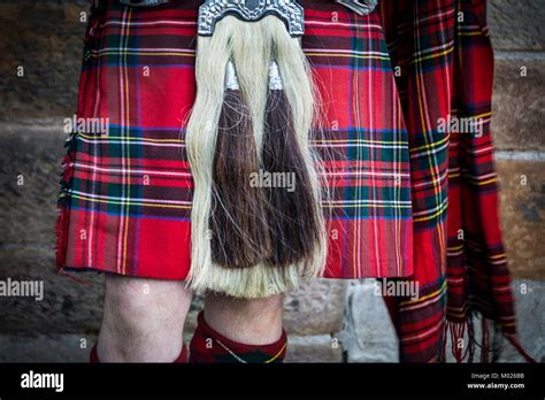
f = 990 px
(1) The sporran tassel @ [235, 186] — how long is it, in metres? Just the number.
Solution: 0.28
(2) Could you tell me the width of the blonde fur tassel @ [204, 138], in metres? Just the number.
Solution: 0.16
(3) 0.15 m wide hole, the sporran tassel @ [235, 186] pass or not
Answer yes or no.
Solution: Yes.
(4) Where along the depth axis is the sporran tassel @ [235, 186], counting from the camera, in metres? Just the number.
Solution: 1.33
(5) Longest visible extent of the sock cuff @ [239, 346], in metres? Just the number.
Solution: 0.14
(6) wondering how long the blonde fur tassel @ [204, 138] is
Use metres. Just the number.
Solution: 0.37
